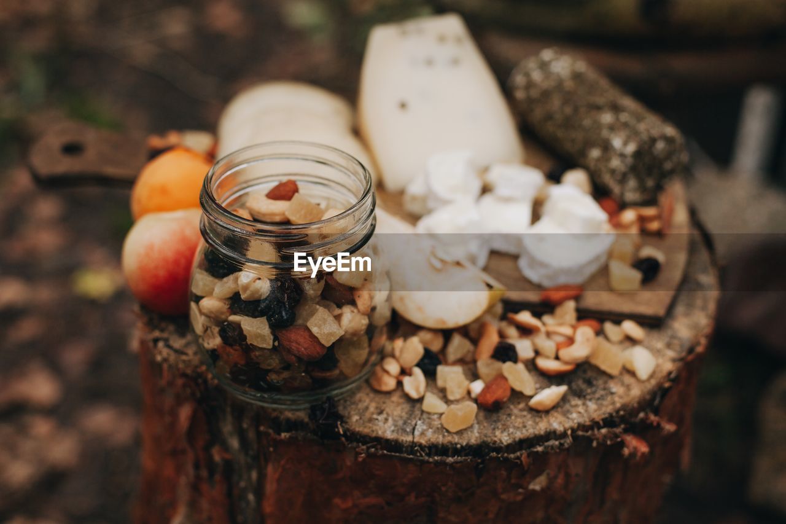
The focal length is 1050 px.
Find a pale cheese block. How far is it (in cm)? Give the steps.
Position in the image: (430, 98)
Edges: (373, 29), (485, 164)
Span in the image = √((485 − 373)² + (164 − 29)²) = 175 px
Physical span ≈ 11.4 cm
Depth = focal length × physical span / span in the image = 1050 × 11.4 / 175 = 68.4 cm
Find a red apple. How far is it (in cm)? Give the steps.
Position in the image: (162, 259)
Edges: (155, 311), (169, 211)
Span in the image = √((169 − 155)² + (311 − 211)²) = 101 px
Physical span ≈ 5.4 cm
Depth = focal length × physical span / span in the image = 1050 × 5.4 / 101 = 56.1 cm
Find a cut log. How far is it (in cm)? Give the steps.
Position in the image: (415, 447)
Edges: (143, 459), (690, 419)
Span in the image = √((690 − 143)² + (459 − 419)²) = 548 px
Physical span ≈ 28.4 cm
Depth = focal length × physical span / span in the image = 1050 × 28.4 / 548 = 54.4 cm
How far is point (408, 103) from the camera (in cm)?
67.7
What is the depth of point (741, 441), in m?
0.901
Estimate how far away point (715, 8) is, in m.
0.857
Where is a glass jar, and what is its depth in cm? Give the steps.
Position in the image: (279, 300)
Edges: (284, 142), (291, 406)
Span in the image = √((291 − 284)² + (406 − 142)²) = 264 px
Physical span ≈ 12.5 cm
Depth = focal length × physical span / span in the image = 1050 × 12.5 / 264 = 49.7 cm
